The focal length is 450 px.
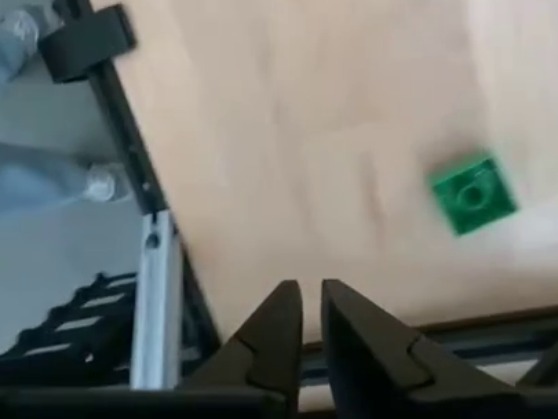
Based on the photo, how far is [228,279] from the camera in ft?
0.91

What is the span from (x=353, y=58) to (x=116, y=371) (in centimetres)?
27.2

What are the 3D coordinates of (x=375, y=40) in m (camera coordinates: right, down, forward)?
(0.046, -0.081, 0.218)

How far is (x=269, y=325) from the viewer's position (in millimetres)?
77

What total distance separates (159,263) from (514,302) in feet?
0.66

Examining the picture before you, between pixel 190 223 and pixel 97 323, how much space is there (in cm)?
18.2

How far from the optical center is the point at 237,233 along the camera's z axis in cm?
26.6

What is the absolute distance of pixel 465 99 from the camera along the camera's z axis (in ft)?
0.71

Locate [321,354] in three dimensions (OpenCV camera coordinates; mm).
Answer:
(26, 89, 270)

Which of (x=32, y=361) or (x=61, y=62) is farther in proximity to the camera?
(x=32, y=361)

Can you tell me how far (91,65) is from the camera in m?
0.24

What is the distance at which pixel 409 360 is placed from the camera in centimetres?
6.5

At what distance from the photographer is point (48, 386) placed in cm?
33.8

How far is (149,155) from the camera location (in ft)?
0.86

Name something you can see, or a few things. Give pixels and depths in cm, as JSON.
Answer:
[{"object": "small green block", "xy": [473, 195], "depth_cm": 21.9}]

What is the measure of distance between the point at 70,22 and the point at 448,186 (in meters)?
0.22

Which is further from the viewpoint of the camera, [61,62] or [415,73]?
[61,62]

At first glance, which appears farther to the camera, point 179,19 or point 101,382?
point 101,382
